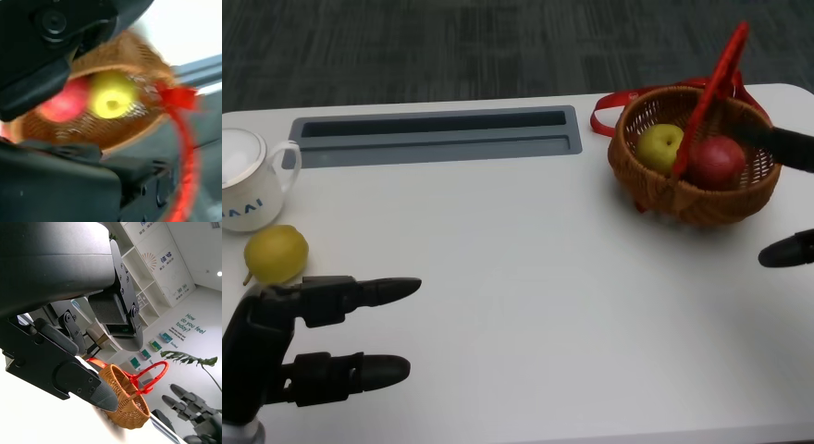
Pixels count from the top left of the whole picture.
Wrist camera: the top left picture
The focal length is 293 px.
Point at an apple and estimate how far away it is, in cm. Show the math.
Position in the image: (63, 101)
Opposite edges: (48, 119), (89, 86)
Size in pixels = sqrt((89 - 48)**2 + (119 - 86)**2) = 53 px
Physical size ~ 6.3 cm
Depth = focal length * physical size / size in pixels = 293 * 6.3 / 53 = 34.8 cm
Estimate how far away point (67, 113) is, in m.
0.34
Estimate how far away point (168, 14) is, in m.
0.35
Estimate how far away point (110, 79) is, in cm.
36.7
